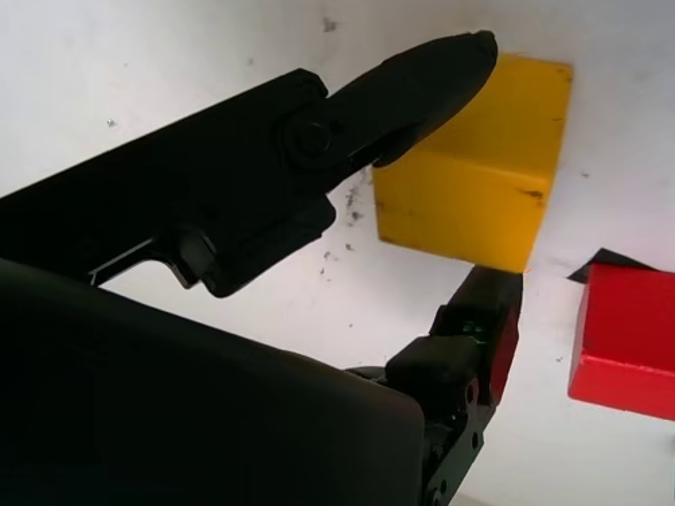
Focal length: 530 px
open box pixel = Not found.
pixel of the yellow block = (473, 175)
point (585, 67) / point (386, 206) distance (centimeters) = 7
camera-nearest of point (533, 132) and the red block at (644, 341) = point (533, 132)
